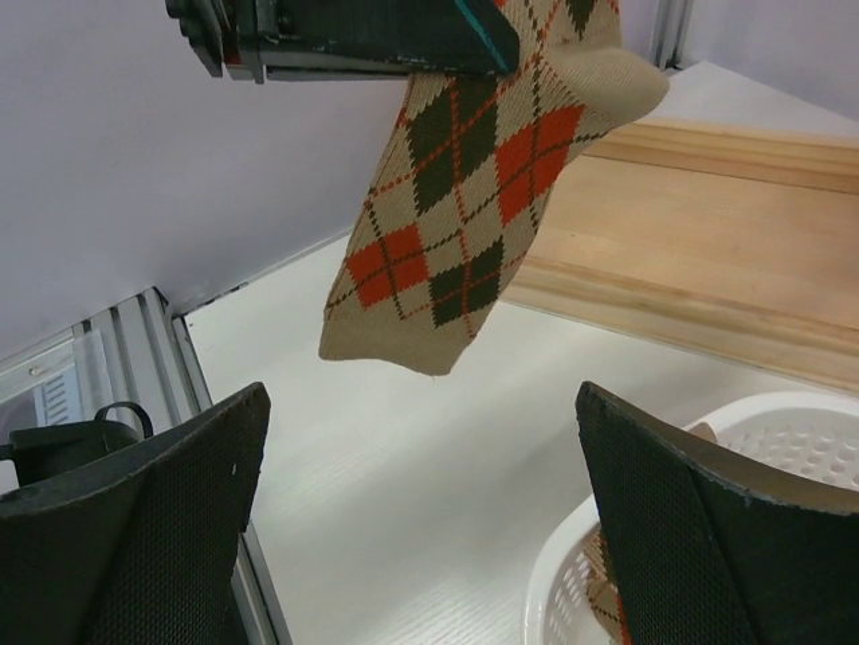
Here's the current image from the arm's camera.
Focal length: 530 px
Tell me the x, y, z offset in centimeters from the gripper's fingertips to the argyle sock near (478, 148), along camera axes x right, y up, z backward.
2.0, 8.4, -4.0
